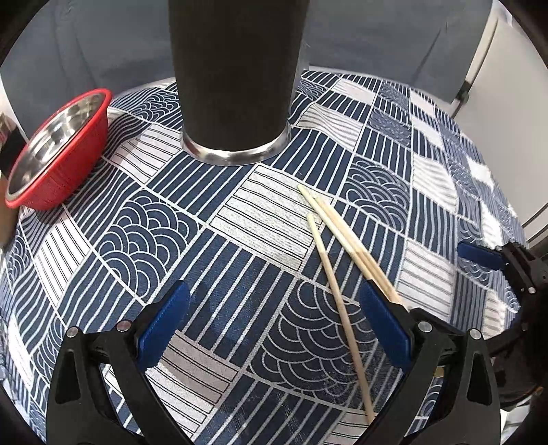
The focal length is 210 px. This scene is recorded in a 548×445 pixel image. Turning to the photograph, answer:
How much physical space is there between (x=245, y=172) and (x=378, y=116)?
235mm

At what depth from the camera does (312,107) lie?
9.54 inches

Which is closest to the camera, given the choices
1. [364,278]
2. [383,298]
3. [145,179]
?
[383,298]

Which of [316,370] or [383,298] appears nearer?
[383,298]

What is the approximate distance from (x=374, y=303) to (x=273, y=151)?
15.5 centimetres

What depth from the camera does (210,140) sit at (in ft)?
0.543

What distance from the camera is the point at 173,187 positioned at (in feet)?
0.538

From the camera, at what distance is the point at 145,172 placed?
0.558ft

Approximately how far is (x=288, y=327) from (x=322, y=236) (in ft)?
0.232

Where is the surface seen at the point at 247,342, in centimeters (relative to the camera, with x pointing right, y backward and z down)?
(-1.6, -11.4, 7.3)

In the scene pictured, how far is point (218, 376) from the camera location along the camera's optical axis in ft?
0.332

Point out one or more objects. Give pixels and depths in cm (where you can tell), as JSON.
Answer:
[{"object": "red bowl", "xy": [58, 151]}, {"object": "black holder", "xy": [236, 68], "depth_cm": 11.0}]

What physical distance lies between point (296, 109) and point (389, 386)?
0.299 m

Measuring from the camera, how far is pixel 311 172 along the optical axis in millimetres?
185

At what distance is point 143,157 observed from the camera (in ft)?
0.585

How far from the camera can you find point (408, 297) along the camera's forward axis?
135 mm

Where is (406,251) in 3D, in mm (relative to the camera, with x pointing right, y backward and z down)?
(115, -155, 25)

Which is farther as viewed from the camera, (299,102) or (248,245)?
(299,102)
